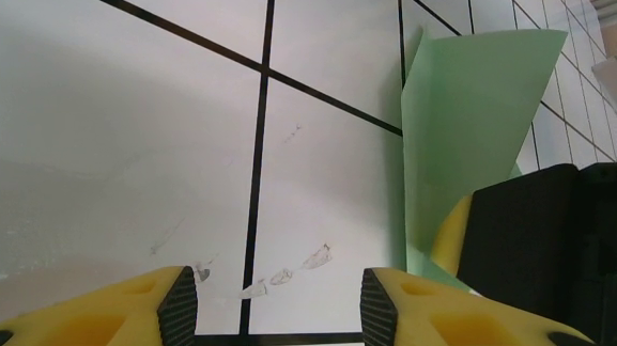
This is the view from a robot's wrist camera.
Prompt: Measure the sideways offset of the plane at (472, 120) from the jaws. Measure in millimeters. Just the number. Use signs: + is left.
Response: -106

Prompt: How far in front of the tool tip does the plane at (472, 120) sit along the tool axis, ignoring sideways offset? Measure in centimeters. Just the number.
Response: 13.9

